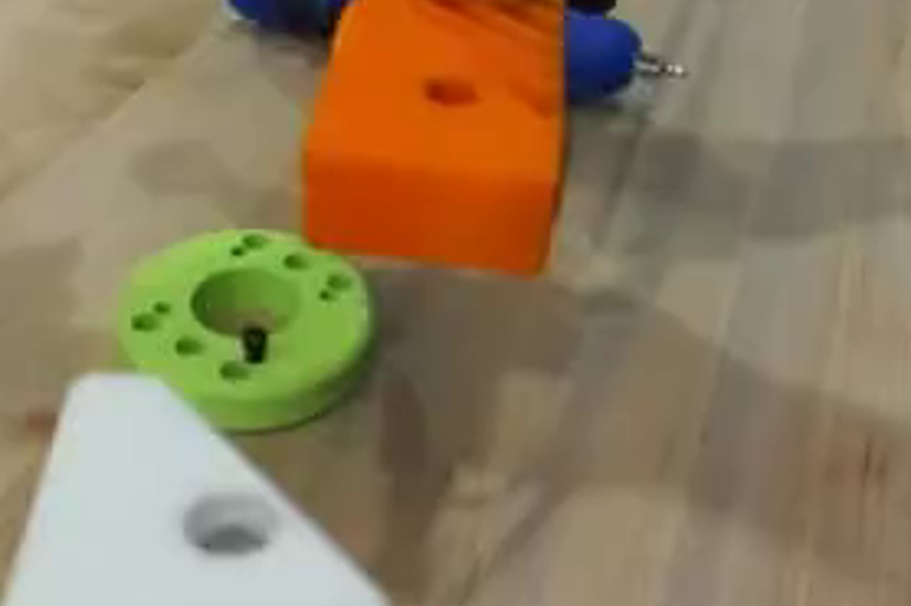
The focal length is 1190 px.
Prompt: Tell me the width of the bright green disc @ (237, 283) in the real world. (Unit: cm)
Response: 8.3 cm

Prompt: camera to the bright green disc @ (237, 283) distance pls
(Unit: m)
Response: 0.422 m

